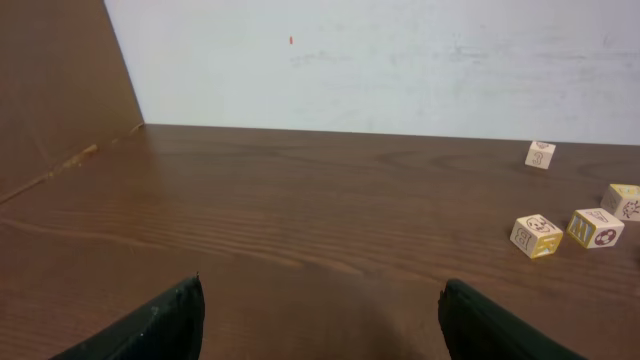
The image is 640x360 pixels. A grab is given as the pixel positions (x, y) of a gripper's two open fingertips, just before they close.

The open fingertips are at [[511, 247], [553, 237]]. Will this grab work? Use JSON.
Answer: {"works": true}

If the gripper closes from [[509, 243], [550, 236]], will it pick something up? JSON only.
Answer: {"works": true}

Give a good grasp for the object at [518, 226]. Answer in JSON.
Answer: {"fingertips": [[508, 252], [564, 239]]}

